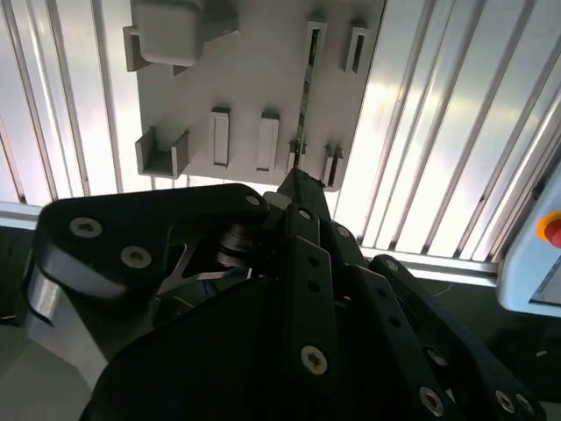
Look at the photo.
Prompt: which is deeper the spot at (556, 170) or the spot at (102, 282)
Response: the spot at (556, 170)

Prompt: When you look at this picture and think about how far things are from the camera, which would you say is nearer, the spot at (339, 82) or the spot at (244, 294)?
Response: the spot at (244, 294)

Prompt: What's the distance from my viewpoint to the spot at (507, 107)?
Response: approximately 0.321 metres

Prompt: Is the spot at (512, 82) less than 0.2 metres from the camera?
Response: no

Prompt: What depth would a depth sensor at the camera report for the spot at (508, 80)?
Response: approximately 0.309 metres

